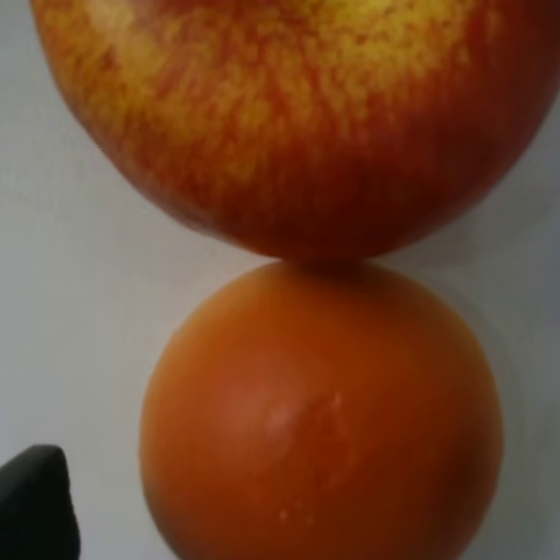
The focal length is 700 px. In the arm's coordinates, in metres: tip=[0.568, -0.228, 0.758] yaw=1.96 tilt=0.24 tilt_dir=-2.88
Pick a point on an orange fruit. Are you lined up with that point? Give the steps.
Orange fruit: at (323, 420)
Going straight down, the gripper lands at: (350, 465)
Gap right in the picture ≈ -0.005 m
Gap up in the picture ≈ 0.014 m
Picture right, in the arm's axes = (cos(yaw), sin(yaw)) = (cos(1.96), sin(1.96)) = (-0.379, 0.925)
Picture up, in the arm's axes = (-sin(yaw), cos(yaw)) = (-0.925, -0.379)
Move = gap right × picture right + gap up × picture up = -0.005 × (-0.379, 0.925) + 0.014 × (-0.925, -0.379) = (-0.011, -0.010) m
New position = tip + move = (0.568, -0.228) + (-0.011, -0.010) = (0.557, -0.238) m
Distance to move = √((-0.011)² + (-0.010)²) = 0.015 m
Lined up (within 0.02 m)? 0.015 < 0.02, so yes
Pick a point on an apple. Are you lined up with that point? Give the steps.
Apple: at (307, 117)
Going straight down, the gripper lands at: (350, 465)
Gap right in the picture ≈ -0.006 m
Gap up in the picture ≈ 0.056 m
Picture right, in the arm's axes = (cos(yaw), sin(yaw)) = (cos(1.96), sin(1.96)) = (-0.379, 0.925)
Picture up, in the arm's axes = (-sin(yaw), cos(yaw)) = (-0.925, -0.379)
Move = gap right × picture right + gap up × picture up = -0.006 × (-0.379, 0.925) + 0.056 × (-0.925, -0.379) = (-0.050, -0.027) m
New position = tip + move = (0.568, -0.228) + (-0.050, -0.027) = (0.518, -0.255) m
Distance to move = √((-0.050)² + (-0.027)²) = 0.057 m
Lined up (within 0.02 m)? 0.057 ≥ 0.02, so no
